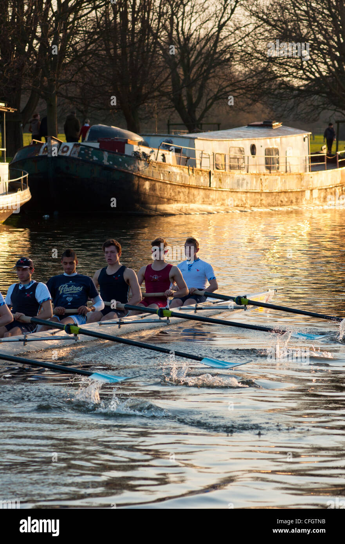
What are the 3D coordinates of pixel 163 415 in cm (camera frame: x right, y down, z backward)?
(-9, 141, -721)

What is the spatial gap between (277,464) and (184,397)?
2039mm

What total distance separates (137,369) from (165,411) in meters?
1.89

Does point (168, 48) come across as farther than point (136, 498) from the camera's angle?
Yes

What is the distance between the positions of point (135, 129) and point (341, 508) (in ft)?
123

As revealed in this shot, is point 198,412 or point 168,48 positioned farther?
point 168,48

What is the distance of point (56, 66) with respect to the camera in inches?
1236

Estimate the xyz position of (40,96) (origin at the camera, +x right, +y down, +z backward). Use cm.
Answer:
(-595, -795, -3331)

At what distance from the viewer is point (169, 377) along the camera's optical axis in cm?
869

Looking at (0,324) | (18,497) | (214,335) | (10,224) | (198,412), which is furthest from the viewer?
(10,224)

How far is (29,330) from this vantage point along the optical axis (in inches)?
399

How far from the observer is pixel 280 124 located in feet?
110

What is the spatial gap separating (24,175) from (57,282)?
1660 centimetres

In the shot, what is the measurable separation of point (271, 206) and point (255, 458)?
93.6ft

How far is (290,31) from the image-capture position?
40.8 meters

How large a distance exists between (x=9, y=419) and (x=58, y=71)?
1049 inches

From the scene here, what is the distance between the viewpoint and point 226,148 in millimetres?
30500

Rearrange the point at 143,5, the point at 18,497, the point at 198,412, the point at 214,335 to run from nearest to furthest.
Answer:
the point at 18,497, the point at 198,412, the point at 214,335, the point at 143,5

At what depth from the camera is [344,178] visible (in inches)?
1511

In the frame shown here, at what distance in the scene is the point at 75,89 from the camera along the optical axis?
131ft

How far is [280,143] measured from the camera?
3259 cm

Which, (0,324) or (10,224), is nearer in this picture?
(0,324)

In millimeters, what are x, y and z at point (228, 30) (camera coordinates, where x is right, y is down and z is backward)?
(3376, -14578, -44375)
